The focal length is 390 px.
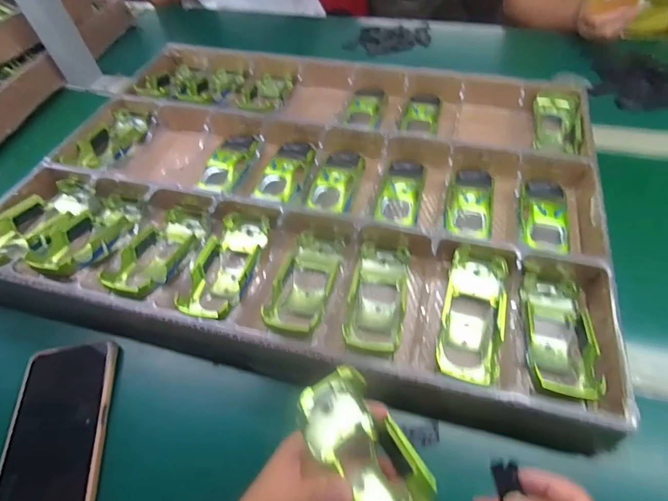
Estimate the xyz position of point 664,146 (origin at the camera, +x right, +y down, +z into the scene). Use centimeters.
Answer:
(45.3, -14.3, 51.6)

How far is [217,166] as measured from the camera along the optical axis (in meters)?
0.488

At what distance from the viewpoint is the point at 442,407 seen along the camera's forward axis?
1.112ft

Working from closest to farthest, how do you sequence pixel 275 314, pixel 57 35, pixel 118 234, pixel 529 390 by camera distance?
pixel 529 390 < pixel 275 314 < pixel 118 234 < pixel 57 35

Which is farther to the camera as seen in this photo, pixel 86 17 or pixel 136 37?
pixel 136 37

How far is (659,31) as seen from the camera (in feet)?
2.298

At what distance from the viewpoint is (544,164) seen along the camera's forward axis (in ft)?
1.495

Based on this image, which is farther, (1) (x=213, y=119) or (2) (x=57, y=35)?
(2) (x=57, y=35)

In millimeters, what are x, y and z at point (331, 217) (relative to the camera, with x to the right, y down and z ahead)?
(-2, -36, 433)

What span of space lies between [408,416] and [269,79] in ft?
1.770

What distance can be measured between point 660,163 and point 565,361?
1.142 feet

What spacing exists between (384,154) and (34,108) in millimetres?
582

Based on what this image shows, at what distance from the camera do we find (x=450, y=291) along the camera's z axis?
1.183 ft

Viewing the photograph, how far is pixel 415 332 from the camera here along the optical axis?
0.364 m

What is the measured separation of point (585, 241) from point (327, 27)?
2.802ft

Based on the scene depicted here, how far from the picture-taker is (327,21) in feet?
3.247

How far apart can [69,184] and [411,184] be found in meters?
0.418

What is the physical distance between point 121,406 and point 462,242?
358 mm

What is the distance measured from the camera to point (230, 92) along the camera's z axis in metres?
0.606

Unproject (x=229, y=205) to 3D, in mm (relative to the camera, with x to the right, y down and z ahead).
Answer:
(-117, -51, 448)

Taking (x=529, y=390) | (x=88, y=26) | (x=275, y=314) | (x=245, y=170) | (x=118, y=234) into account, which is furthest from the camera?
(x=88, y=26)

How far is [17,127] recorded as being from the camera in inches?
24.80
